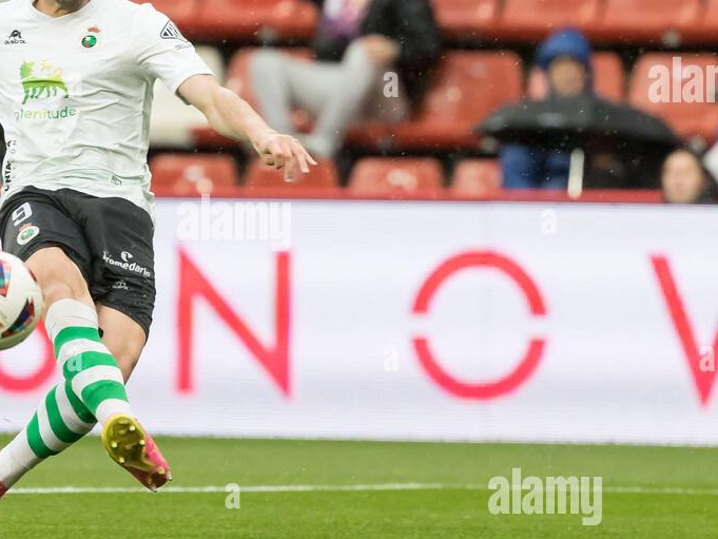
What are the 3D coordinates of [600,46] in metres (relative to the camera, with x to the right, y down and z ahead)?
(1.54, -1.42, 16.63)

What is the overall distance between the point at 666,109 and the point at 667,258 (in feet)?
9.50

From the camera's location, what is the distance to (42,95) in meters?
8.36

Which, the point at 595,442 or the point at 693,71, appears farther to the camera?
the point at 693,71

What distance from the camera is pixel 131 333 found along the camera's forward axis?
8.33 metres

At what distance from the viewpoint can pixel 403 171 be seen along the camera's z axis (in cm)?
1558

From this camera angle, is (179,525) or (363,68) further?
(363,68)

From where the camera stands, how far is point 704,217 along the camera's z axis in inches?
527

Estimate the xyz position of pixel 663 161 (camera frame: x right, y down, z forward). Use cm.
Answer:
(167, -59, 1437)

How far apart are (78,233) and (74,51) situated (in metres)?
0.59

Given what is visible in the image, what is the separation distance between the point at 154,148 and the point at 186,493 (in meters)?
6.19

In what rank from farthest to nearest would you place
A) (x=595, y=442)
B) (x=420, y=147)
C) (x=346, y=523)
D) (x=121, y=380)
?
1. (x=420, y=147)
2. (x=595, y=442)
3. (x=346, y=523)
4. (x=121, y=380)

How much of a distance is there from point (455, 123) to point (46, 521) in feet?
23.6

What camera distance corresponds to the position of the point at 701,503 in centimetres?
1059

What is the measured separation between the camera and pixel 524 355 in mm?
13321

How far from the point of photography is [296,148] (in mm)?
7293

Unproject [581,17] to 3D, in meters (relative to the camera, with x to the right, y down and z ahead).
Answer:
(1.44, -1.63, 16.92)

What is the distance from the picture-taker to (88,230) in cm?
830

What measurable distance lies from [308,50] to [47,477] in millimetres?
5796

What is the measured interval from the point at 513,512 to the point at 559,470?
173cm

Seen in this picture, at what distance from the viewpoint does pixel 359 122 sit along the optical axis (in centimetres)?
1571

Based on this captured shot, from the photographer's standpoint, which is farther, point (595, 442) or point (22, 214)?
point (595, 442)

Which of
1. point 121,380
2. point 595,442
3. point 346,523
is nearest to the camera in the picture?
point 121,380
